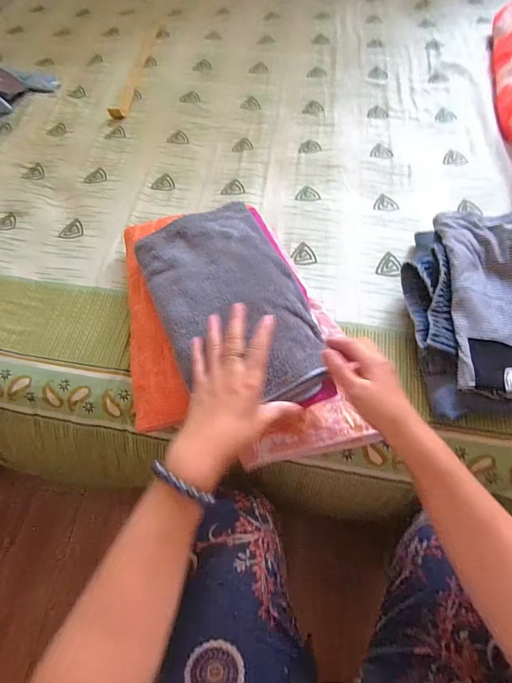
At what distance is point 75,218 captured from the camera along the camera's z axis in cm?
66.2

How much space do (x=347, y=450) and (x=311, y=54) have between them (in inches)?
38.83

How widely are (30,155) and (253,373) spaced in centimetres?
75.9

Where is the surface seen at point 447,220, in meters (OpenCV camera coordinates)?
(0.317, -0.200, 0.571)

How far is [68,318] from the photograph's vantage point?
569 mm

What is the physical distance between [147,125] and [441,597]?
0.987m

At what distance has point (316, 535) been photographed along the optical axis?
0.877 m

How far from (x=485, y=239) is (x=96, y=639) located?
679 millimetres

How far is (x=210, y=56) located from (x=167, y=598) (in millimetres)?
1144

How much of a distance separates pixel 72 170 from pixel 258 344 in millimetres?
635

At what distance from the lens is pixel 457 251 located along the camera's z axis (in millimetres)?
525

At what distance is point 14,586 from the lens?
847 mm

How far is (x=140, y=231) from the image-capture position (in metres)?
0.580

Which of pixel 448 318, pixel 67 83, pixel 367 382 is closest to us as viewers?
pixel 367 382

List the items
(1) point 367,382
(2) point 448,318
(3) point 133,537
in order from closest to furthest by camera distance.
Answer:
(3) point 133,537
(1) point 367,382
(2) point 448,318

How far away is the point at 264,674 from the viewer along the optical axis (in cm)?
34.7

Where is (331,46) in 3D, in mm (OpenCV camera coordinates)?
(199, -777, 908)

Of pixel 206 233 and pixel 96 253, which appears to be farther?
pixel 96 253

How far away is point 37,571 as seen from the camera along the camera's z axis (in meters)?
0.854

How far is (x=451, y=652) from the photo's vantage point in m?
0.360

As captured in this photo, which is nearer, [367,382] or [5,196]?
[367,382]

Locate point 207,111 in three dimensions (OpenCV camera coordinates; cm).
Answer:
(-11.3, -53.7, 80.7)

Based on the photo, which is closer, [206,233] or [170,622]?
[170,622]
